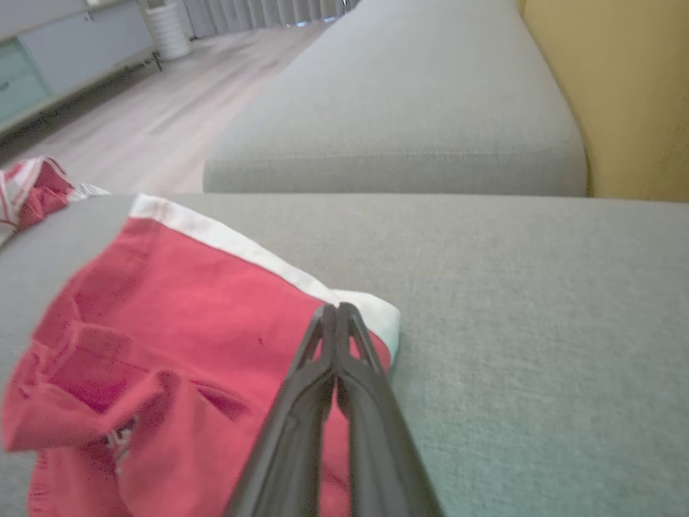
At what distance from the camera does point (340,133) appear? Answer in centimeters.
50.9
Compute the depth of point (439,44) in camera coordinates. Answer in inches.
27.7
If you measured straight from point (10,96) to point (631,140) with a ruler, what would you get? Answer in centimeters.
256.7
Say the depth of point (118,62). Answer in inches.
94.3
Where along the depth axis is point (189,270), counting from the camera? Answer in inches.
7.0
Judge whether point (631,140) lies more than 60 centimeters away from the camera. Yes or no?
no
